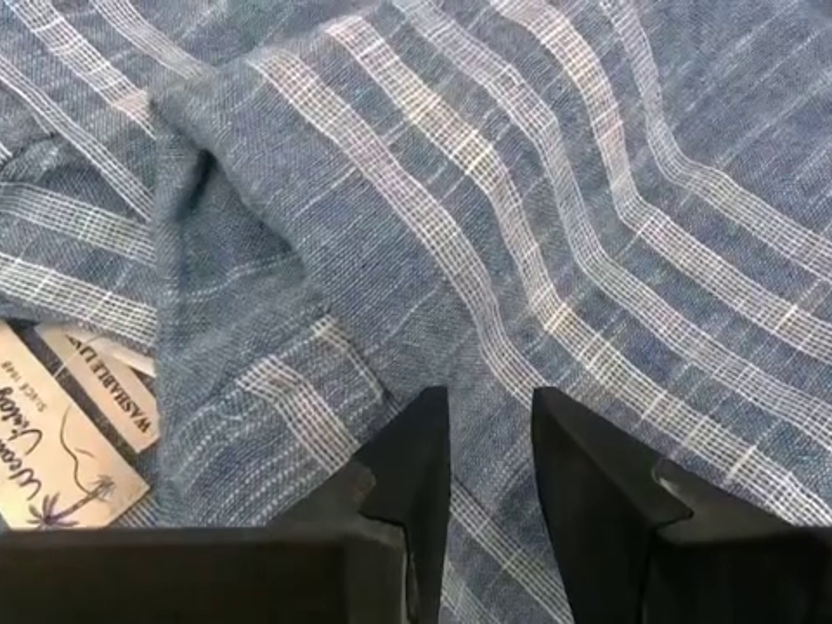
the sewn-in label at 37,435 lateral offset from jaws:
left by 9 centimetres
